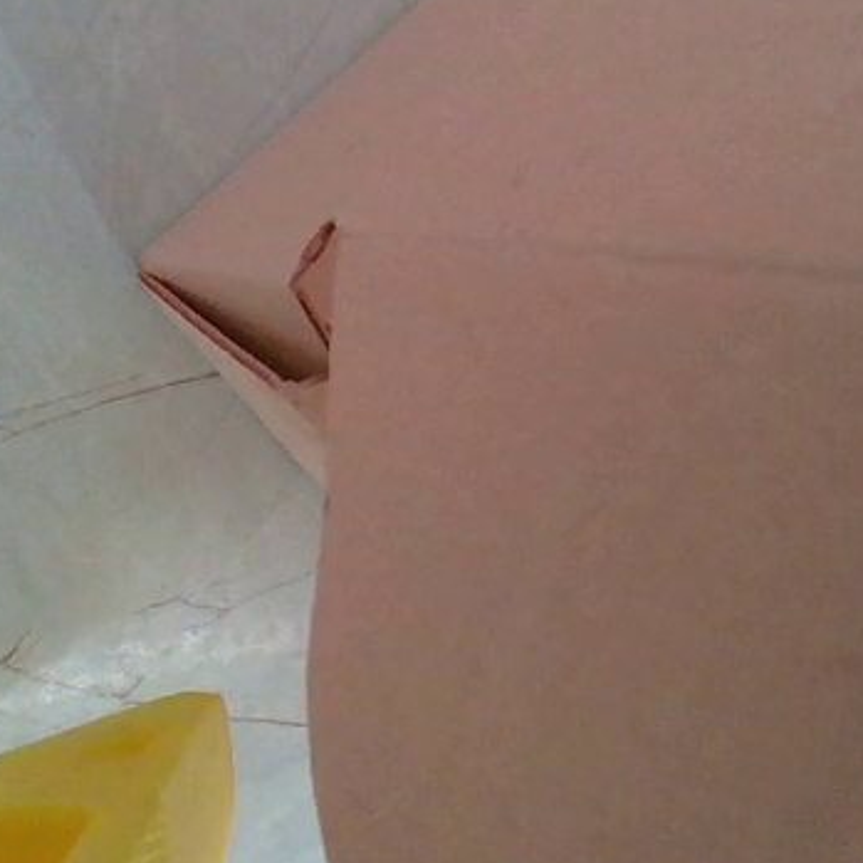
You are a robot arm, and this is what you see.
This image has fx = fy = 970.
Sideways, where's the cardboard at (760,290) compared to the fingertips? 0.7 in to the right
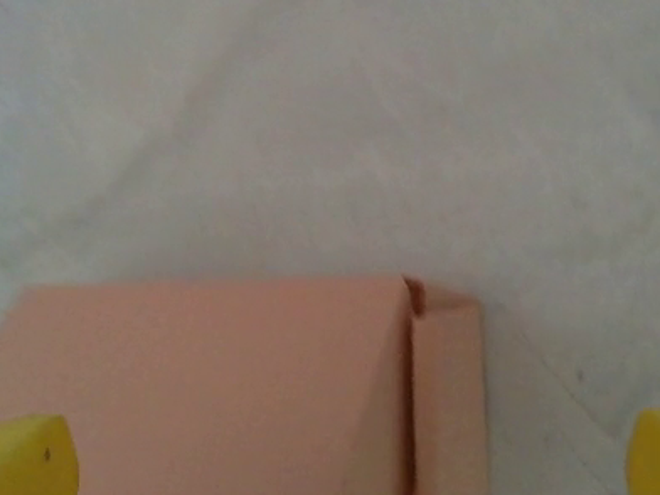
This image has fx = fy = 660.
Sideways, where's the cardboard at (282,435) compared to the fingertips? 0.6 in to the left
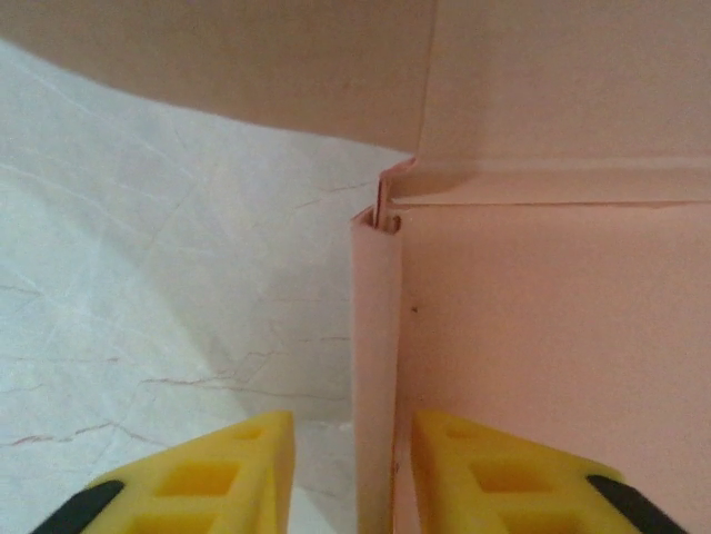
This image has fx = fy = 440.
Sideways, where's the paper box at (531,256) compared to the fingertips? 1.5 in to the right
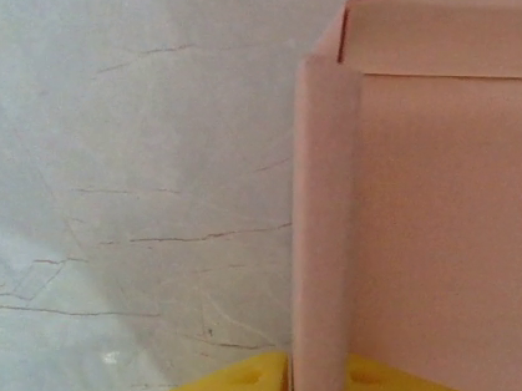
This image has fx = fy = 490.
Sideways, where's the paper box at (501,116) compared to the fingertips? 1.4 in to the right
